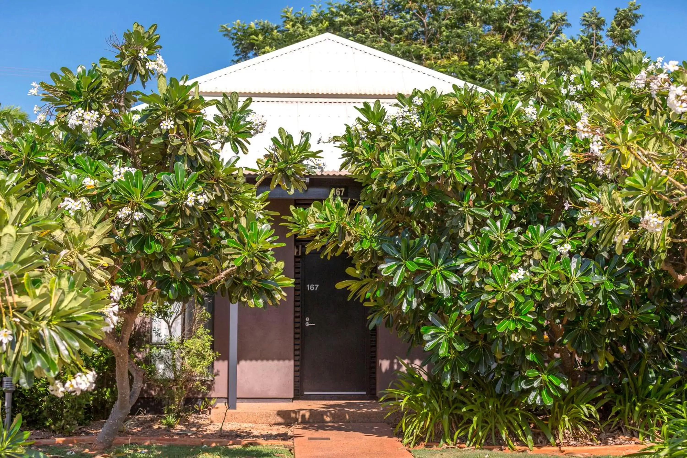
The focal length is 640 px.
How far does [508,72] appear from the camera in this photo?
65.3ft

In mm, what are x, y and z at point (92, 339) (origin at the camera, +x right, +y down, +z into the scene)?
(-1877, 827, 4766)

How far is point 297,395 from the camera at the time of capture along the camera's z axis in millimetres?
10195

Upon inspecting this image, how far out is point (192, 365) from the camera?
8992 millimetres

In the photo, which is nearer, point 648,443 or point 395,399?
point 648,443

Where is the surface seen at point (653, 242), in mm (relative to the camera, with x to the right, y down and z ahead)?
(2581, 111, 5297)

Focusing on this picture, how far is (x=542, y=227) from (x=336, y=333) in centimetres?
451

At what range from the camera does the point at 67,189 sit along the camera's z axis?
5.37 m

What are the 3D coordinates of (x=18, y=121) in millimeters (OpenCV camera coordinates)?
(-3436, -1135, 6738)

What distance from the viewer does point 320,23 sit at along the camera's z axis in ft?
75.2

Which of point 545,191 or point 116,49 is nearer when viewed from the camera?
point 116,49

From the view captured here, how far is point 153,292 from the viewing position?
259 inches

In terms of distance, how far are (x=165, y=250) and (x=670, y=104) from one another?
14.3ft

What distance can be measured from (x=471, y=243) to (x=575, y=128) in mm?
1710

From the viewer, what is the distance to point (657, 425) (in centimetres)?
752

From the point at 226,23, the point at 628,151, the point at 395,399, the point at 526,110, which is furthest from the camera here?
the point at 226,23

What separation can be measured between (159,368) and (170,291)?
367cm

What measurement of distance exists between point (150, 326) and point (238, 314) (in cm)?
133

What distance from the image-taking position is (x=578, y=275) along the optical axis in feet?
21.6

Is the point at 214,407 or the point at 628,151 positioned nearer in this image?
the point at 628,151

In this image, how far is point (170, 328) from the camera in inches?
362

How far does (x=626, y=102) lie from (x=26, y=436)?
5.86m

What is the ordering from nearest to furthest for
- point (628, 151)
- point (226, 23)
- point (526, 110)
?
1. point (628, 151)
2. point (526, 110)
3. point (226, 23)
